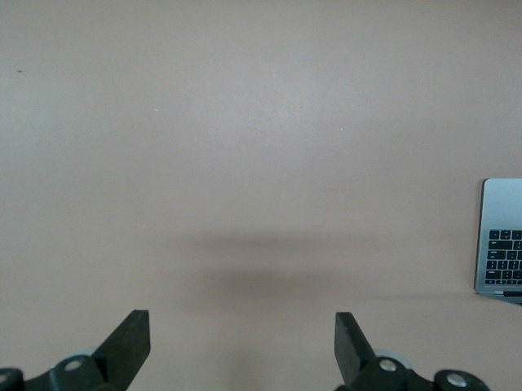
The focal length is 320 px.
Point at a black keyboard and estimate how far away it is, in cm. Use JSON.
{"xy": [504, 246], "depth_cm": 55.7}
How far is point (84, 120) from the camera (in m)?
0.57
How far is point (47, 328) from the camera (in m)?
0.62
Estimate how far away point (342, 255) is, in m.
0.58
